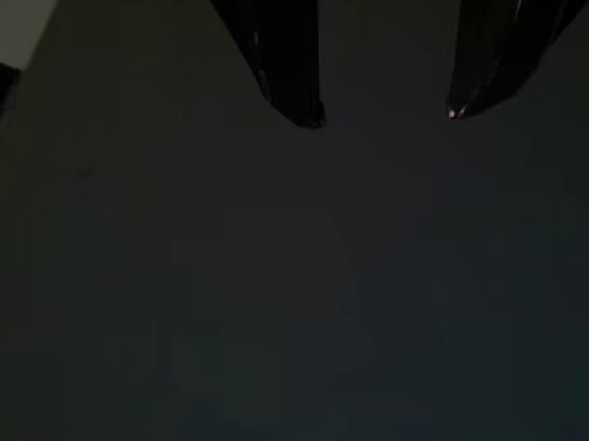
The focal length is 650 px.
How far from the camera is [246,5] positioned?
7.9 centimetres

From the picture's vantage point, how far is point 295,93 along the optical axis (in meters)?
0.093

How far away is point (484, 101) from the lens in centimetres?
10.0

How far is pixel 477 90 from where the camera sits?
9.5 cm

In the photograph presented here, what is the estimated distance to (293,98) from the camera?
94mm
